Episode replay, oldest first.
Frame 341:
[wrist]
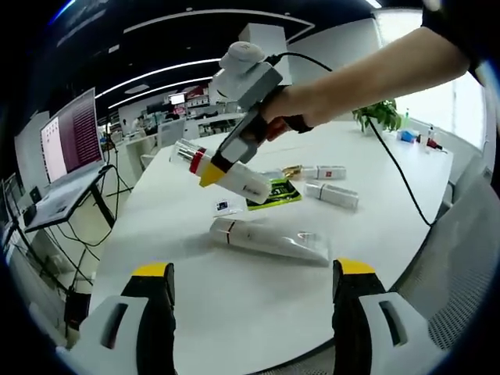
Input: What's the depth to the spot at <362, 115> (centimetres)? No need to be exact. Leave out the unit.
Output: 82
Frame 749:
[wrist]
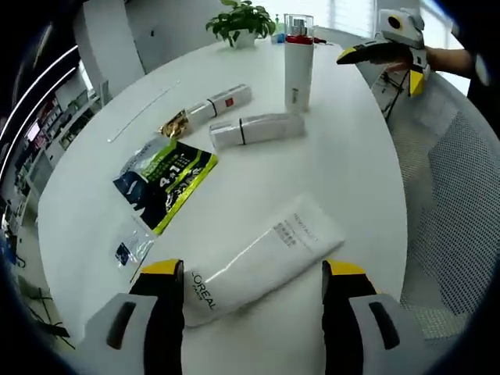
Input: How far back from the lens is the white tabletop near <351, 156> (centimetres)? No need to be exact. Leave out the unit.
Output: 19
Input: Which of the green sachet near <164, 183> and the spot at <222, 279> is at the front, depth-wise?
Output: spot at <222, 279>
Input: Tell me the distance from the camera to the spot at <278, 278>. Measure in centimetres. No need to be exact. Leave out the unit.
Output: 11
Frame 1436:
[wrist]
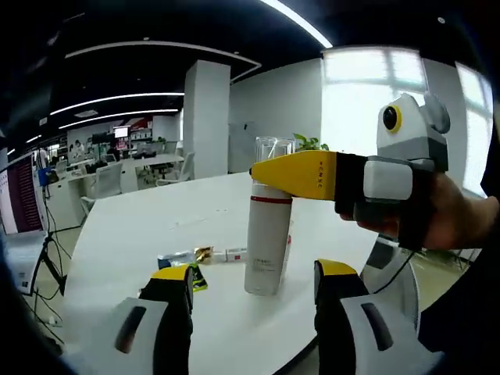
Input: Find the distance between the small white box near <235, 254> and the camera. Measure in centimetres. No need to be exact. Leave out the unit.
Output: 43
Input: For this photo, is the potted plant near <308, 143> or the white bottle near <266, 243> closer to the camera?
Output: white bottle
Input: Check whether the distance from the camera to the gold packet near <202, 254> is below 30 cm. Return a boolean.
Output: false
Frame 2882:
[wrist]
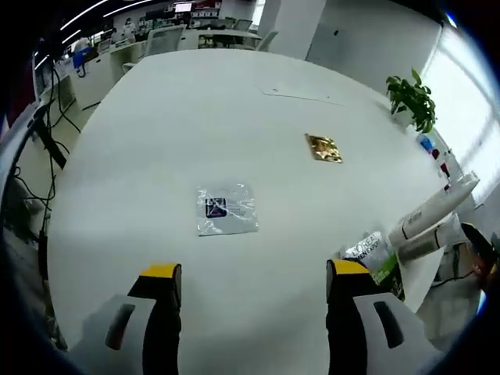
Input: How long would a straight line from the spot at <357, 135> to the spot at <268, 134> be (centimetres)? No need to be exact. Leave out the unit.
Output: 25
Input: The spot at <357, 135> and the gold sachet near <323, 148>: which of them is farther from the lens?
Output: spot at <357, 135>
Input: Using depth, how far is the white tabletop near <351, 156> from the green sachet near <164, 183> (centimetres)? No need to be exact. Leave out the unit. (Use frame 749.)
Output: 25
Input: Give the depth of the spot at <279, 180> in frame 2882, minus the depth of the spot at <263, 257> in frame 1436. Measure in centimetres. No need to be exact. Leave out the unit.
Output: 12
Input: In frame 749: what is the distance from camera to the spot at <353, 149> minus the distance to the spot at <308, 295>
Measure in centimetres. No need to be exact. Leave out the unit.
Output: 8
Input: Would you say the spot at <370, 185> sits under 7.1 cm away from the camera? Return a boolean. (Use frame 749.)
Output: false
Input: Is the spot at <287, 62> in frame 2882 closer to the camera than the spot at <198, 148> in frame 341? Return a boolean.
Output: false
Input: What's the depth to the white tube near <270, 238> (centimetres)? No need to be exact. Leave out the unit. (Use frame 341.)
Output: 23
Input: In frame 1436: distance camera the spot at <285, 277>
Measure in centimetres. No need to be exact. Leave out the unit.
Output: 38
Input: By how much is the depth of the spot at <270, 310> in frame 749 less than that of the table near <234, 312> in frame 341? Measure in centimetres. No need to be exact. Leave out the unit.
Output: 5
